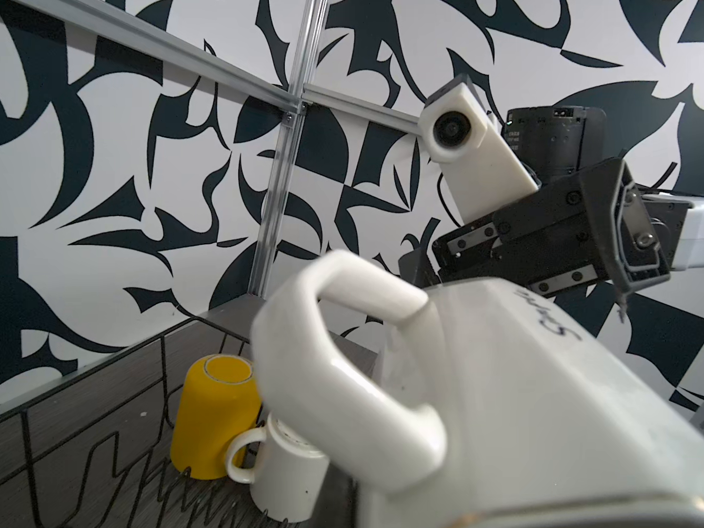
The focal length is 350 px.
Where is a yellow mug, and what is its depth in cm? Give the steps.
Pixel: (219, 400)
Edges: (178, 409), (253, 424)
Apparent size = sqrt((253 - 178)**2 + (424 - 409)**2) = 76 px
Actual size ~ 7.6 cm
Distance from the camera = focal length * actual size / apparent size = 350 * 7.6 / 76 = 35.0 cm
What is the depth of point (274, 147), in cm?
78.8
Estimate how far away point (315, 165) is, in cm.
80.1
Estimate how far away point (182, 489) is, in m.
0.38
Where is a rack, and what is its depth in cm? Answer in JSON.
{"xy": [47, 512], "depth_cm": 32.0}
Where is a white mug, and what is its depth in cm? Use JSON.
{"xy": [285, 475], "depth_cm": 33.6}
